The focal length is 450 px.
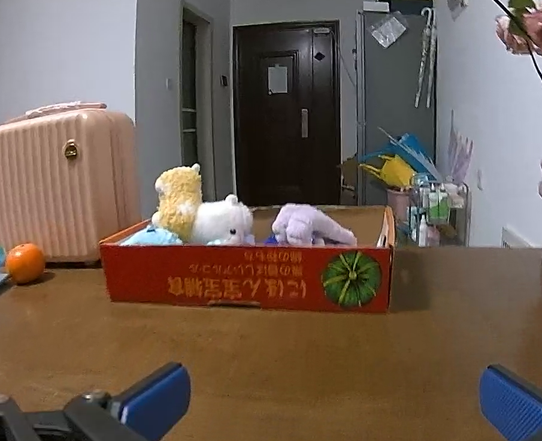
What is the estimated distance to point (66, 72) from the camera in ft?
9.254

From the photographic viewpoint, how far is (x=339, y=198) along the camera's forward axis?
4.916 m

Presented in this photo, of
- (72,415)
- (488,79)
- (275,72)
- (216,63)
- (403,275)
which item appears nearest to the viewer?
(72,415)

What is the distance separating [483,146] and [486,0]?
64.4 centimetres

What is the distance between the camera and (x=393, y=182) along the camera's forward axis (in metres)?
2.620

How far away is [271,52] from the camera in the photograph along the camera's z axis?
4.700 m

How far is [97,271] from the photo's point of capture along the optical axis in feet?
2.055

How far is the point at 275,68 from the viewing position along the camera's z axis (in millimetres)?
4733

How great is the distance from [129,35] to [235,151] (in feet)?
7.871

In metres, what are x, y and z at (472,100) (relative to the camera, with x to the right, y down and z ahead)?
(0.925, -0.587, 1.900)

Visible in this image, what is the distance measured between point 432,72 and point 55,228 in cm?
281.4

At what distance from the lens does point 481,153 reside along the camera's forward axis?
5.820 ft

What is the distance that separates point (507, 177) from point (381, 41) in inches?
70.62

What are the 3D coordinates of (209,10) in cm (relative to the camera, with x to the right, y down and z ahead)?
(-66.4, -209.6, 410.0)

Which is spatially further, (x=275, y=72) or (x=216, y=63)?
(x=275, y=72)

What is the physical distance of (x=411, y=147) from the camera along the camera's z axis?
256.0 centimetres

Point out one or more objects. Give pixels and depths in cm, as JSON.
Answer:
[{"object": "red cardboard box", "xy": [249, 278], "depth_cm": 45.1}]
